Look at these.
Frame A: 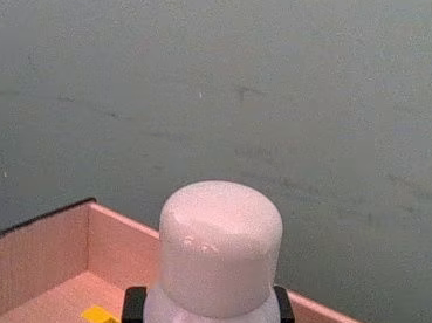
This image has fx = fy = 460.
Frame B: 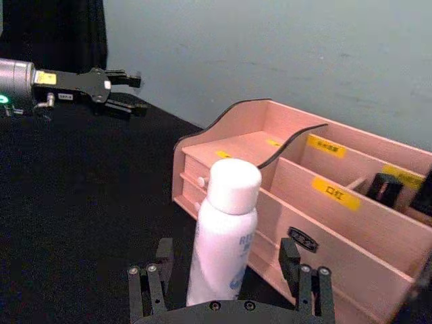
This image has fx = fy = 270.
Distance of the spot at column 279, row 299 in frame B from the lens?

0.260 meters

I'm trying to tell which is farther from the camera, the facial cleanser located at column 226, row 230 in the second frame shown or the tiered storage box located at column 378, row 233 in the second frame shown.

the tiered storage box

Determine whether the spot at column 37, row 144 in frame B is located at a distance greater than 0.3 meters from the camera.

yes

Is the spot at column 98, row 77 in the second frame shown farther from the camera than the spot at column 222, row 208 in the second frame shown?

yes

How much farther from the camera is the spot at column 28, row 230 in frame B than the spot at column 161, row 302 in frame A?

0.169 meters

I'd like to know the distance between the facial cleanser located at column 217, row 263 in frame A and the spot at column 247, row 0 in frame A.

0.229 meters

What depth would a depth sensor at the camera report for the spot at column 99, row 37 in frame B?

0.908 meters

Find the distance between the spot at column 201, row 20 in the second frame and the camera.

0.605 meters

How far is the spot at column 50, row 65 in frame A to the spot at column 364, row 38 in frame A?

0.278 meters

